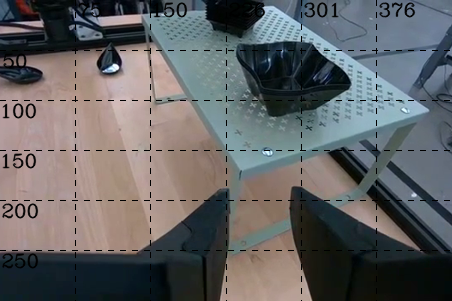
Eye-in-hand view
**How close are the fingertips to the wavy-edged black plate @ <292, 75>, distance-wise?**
8.6 inches

